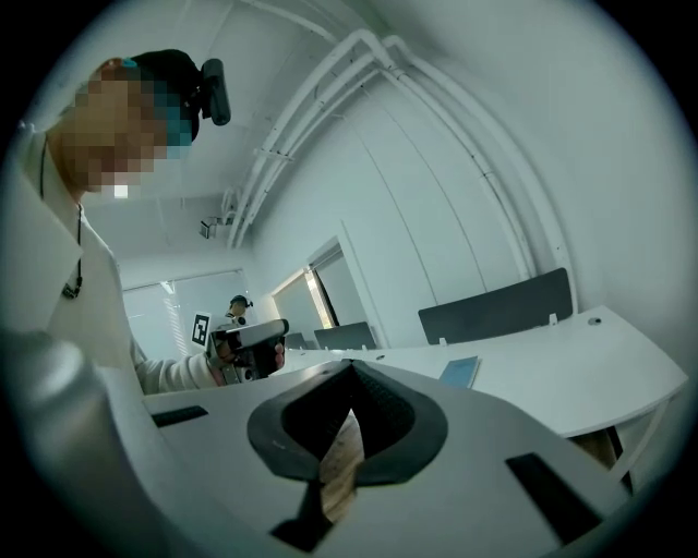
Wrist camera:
Prompt: When you look at this photo, can you tell me which of the two, the spot at pixel (304, 183) or the spot at pixel (218, 261), is positioned farther away from the camera that took it?
Response: spot at pixel (218, 261)

Prompt: When you look at this photo, can you tell me which of the two, the spot at pixel (402, 299) or the spot at pixel (263, 283), is positioned farther away from the camera that took it?
Response: spot at pixel (263, 283)

Prompt: When you look at this photo, can you tell me which of the two, the spot at pixel (221, 290) or the spot at pixel (372, 292), is positioned farther away from the camera that took it?
Response: spot at pixel (221, 290)

Prompt: distance camera the spot at pixel (365, 318)
In centimeters, please. A rough figure will do. Leave out the unit.
Response: 158

Prompt: Compute the norm of the vector from the spot at pixel (372, 292) to the spot at pixel (402, 299). In centimeters, please. A rough figure will do. Leave out the unit.
Response: 25

Prompt: The spot at pixel (263, 283) is how far from the spot at pixel (218, 261), in centimeters? A rough figure will do. Leave out the unit.
Response: 87

